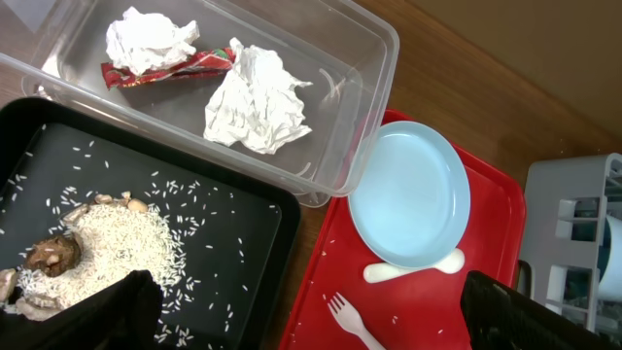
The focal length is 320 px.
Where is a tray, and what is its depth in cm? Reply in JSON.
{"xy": [406, 305], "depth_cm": 39.3}
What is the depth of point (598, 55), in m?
0.456
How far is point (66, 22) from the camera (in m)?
0.309
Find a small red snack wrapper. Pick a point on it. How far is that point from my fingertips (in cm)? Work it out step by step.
Where the fingertips would meet: at (308, 287), depth ~ 9.5 cm
Small red snack wrapper: at (208, 63), depth ~ 32.4 cm
Ahead = object depth - fingertip depth = 32.4 - 9.5 = 22.9 cm
Right of the fingertips ~ -10.5 cm
Down from the fingertips ~ -14.9 cm
Distance = sqrt(ahead**2 + right**2 + down**2) = sqrt(22.9**2 + (-10.5)**2 + (-14.9)**2) = 29.3 cm
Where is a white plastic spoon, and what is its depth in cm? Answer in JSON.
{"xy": [381, 271], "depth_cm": 38.0}
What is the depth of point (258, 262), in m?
0.340
